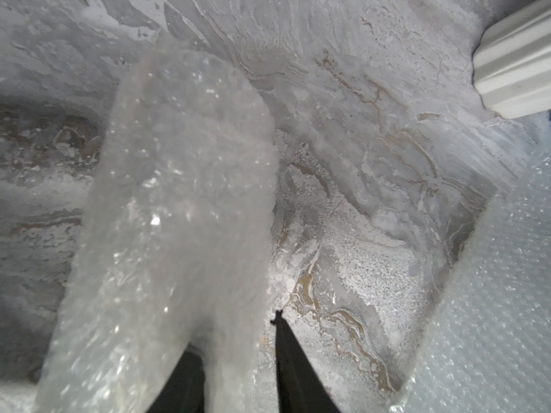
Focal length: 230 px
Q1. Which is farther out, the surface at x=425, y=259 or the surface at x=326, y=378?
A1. The surface at x=425, y=259

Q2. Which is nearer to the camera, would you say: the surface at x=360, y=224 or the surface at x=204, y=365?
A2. The surface at x=204, y=365

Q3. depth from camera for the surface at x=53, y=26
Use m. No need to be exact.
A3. 0.13 m

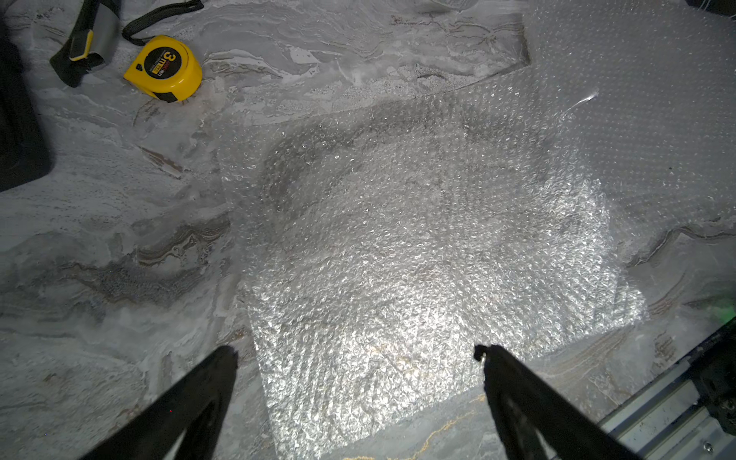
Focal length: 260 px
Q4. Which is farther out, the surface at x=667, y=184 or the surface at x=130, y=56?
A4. The surface at x=667, y=184

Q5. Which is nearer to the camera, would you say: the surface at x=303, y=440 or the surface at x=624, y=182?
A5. The surface at x=303, y=440

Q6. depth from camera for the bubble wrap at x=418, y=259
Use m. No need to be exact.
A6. 0.28 m

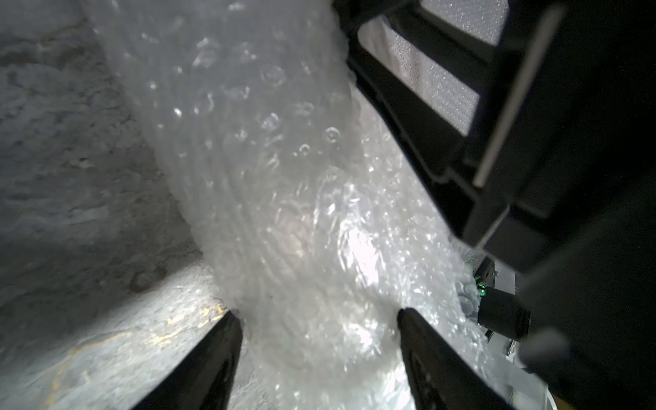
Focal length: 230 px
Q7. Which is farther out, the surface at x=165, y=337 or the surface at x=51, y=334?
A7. The surface at x=165, y=337

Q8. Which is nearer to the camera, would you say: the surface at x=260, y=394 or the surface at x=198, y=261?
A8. The surface at x=198, y=261

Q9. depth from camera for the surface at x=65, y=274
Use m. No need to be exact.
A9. 0.09 m

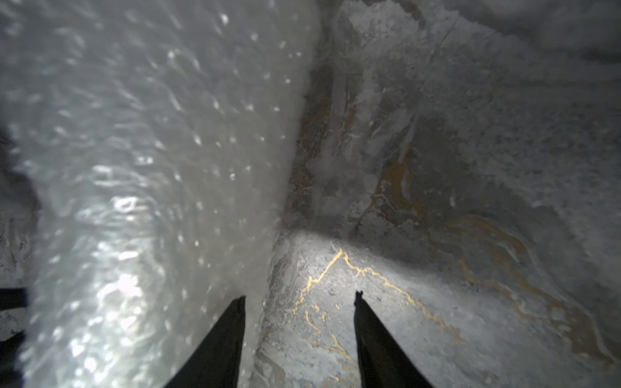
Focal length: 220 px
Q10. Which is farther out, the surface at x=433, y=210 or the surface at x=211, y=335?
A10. The surface at x=433, y=210

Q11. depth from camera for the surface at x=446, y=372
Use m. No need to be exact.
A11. 0.12 m

